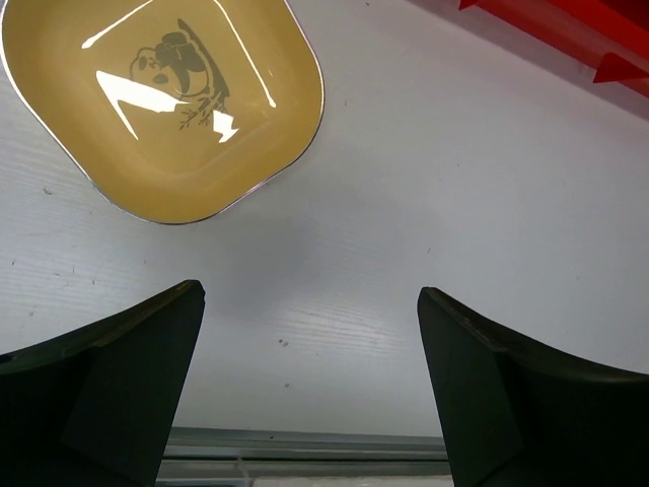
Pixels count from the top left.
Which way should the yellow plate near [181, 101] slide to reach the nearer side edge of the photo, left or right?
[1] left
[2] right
[1] left
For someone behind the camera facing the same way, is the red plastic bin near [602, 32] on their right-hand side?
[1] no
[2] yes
[2] yes
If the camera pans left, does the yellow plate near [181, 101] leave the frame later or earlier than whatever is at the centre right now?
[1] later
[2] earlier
[1] later
